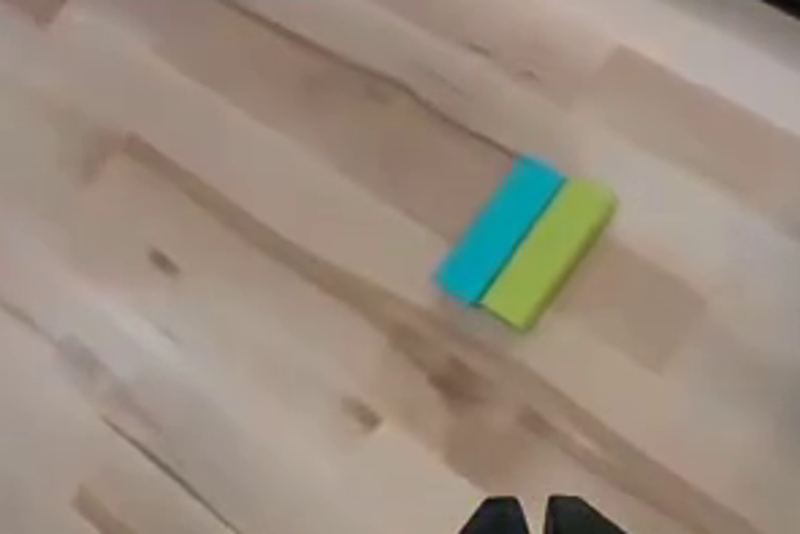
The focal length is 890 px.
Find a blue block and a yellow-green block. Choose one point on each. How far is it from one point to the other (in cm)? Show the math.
Blue block: pixel (497, 234), depth: about 41.7 cm
Yellow-green block: pixel (568, 226), depth: about 41.1 cm
Gap across the image: about 3.3 cm
Depth gap = 41.7 - 41.1 = 0.6 cm
Total distance = sqrt(gap across the image^2 + depth gap^2) = sqrt(3.3^2 + 0.6^2) = 3.4 cm
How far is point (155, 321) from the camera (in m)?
0.463
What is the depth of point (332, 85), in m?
0.471
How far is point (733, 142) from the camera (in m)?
0.417
